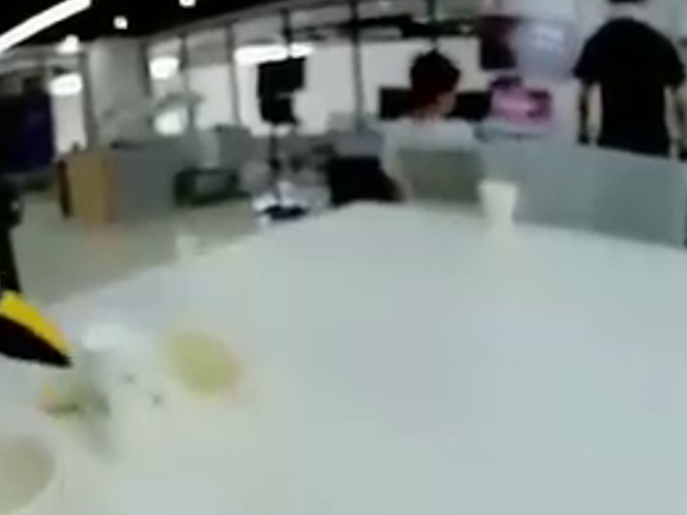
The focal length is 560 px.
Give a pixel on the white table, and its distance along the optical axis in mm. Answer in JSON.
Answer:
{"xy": [424, 452], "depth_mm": 367}

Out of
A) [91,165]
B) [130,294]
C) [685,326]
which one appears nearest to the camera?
[685,326]

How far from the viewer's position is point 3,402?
1.348 feet

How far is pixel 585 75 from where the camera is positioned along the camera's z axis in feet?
7.639

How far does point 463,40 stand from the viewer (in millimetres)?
5766

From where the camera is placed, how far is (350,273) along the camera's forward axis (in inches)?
30.85

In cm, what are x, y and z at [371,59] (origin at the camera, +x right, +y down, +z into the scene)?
(39.1, -231.7, 630.6)

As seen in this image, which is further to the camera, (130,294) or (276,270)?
(276,270)

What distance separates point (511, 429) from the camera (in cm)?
39.4

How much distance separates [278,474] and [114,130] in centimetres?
622.9

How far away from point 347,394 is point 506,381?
142 millimetres

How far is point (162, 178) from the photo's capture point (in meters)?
5.662

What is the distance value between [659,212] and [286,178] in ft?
17.938

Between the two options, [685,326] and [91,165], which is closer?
[685,326]

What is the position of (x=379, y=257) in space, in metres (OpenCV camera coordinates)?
(0.055, 0.000, 0.867)

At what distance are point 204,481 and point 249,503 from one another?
38 millimetres

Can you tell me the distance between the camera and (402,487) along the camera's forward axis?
329mm

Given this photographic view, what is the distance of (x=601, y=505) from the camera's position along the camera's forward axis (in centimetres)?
30.3
